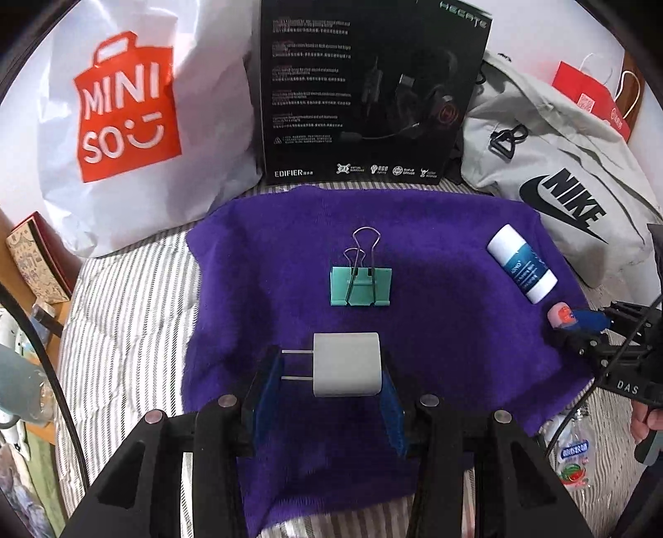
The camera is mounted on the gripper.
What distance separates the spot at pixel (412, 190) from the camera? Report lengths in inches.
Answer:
7.9
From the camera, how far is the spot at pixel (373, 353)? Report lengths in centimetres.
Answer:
9.8
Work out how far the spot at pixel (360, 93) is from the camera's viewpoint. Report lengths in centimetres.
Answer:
17.4
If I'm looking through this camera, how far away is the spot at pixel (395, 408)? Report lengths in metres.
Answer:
0.075
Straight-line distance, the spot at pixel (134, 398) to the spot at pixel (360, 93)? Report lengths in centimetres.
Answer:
29.9
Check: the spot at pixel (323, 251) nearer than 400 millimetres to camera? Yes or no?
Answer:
Yes.
